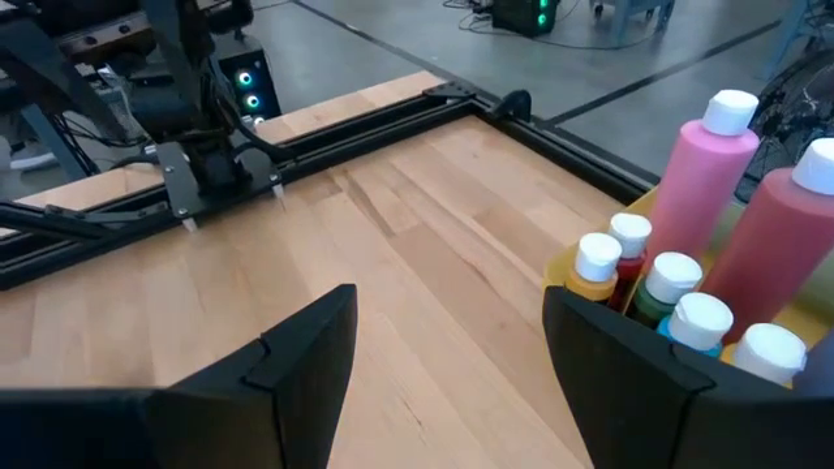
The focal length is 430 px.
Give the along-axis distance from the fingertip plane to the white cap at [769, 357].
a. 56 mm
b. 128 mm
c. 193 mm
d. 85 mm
d
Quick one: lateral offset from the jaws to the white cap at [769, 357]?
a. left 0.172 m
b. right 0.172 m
b
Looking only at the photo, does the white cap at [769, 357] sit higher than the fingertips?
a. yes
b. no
b
